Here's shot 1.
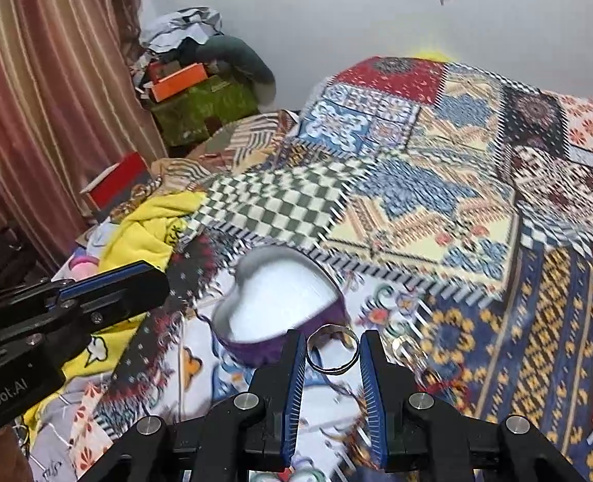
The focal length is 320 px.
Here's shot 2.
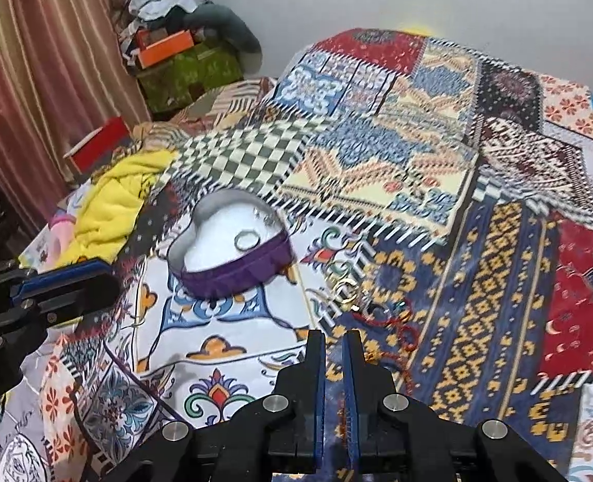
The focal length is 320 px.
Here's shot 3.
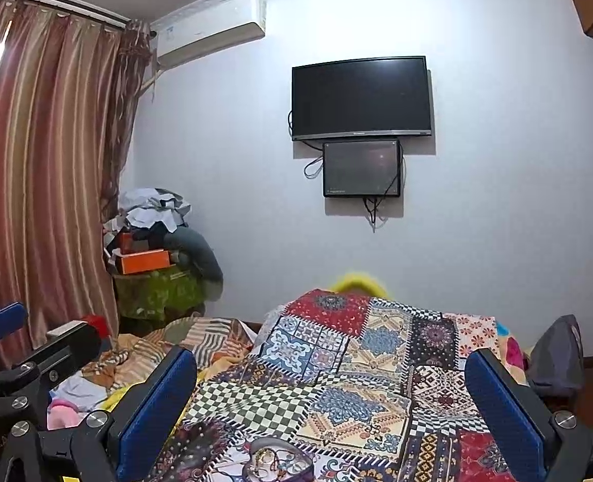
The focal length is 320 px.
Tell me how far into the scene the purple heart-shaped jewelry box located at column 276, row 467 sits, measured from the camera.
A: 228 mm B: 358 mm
B
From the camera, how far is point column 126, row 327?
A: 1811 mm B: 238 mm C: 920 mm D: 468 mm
A
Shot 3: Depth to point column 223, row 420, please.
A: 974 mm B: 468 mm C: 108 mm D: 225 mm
B
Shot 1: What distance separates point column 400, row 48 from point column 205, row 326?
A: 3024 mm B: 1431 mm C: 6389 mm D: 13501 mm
B
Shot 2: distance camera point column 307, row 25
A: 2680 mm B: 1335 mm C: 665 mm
B
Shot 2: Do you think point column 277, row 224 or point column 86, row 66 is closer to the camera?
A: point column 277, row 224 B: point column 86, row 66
A
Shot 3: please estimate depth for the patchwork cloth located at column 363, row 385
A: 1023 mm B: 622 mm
B
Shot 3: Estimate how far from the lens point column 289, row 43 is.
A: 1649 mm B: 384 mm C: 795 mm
A
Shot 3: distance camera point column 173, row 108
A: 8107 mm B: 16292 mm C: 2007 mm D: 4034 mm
C
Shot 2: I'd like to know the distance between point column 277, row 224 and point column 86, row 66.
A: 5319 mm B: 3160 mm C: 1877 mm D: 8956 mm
C
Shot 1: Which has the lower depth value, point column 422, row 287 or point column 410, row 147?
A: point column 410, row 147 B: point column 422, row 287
B
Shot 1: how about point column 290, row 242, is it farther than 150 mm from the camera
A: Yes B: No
A
